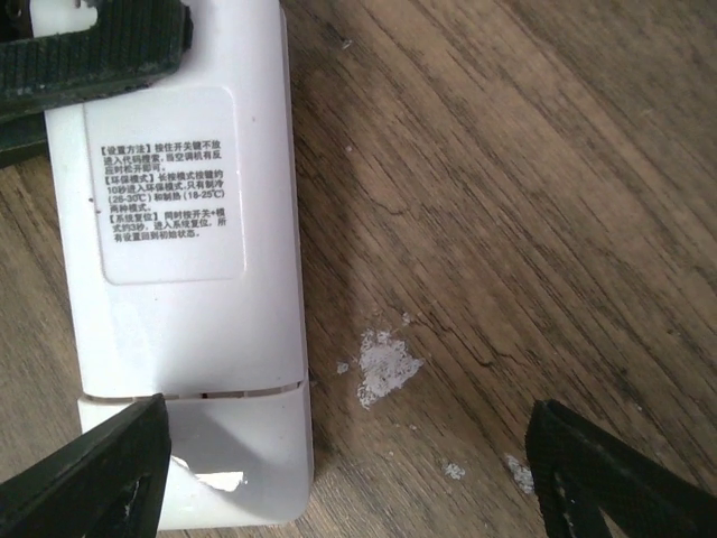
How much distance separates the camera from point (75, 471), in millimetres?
Point (75, 471) sits about 63 mm away.

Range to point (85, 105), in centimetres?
Somewhere near 9.1 cm.

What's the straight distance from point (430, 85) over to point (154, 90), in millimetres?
roughly 67 mm

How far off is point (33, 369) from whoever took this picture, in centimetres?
About 14.1 cm.

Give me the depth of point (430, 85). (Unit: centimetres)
Roughly 11.4 cm from the viewpoint.

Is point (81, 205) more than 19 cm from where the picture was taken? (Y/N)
N.

